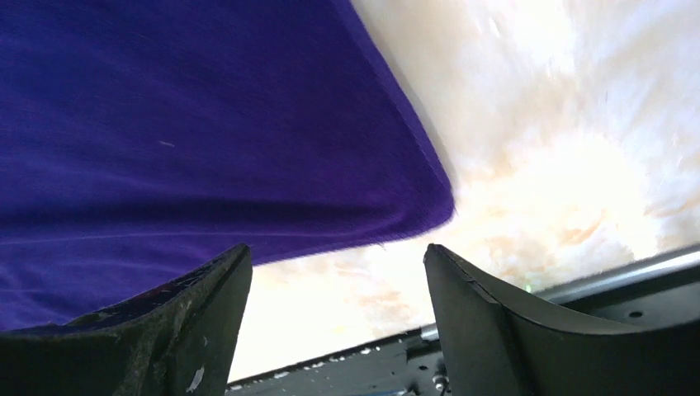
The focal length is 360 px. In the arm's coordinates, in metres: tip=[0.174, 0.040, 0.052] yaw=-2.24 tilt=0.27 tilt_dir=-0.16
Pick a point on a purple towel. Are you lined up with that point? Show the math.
Purple towel: at (210, 125)
Where the gripper would land: (353, 189)
Error right in the image ≈ -0.070 m
Error up in the image ≈ 0.031 m
Image right, in the arm's axes = (cos(yaw), sin(yaw)) = (cos(-2.24), sin(-2.24)) = (-0.620, -0.784)
Image up, in the arm's axes = (-sin(yaw), cos(yaw)) = (0.784, -0.620)
Move = error right * image right + error up * image up = -0.070 * (-0.620, -0.784) + 0.031 * (0.784, -0.620) = (0.068, 0.036) m
New position = tip + move = (0.174, 0.040) + (0.068, 0.036) = (0.242, 0.076) m
Length of the move = sqrt(0.068^2 + 0.036^2) = 0.077 m
Lined up (within 0.02 m)? 0.077 >= 0.02, so no
